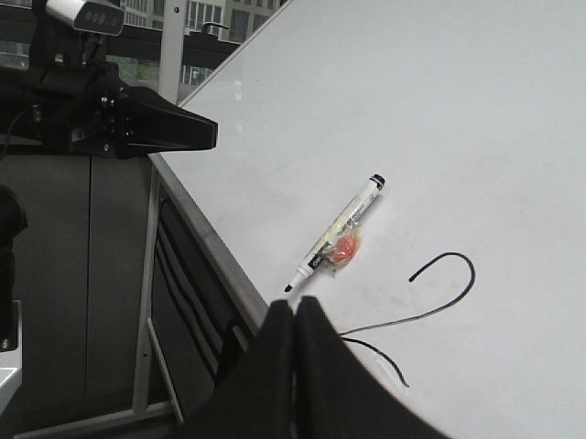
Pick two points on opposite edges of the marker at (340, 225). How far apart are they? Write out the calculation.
Actual span ≈ 13.8 cm
Opposite edges: (286, 291), (381, 177)
Apparent span = √((381 - 286)² + (291 - 177)²) = 148 px
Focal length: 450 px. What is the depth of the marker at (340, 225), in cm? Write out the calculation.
Distance = focal length · actual span / apparent span = 450 · 13.8 / 148 = 42.0 cm
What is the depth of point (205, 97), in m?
0.822
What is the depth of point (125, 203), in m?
0.990
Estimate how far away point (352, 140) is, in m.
0.508
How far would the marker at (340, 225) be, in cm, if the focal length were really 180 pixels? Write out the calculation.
Distance = focal length · actual span / apparent span = 180 · 13.8 / 148 = 16.8 cm
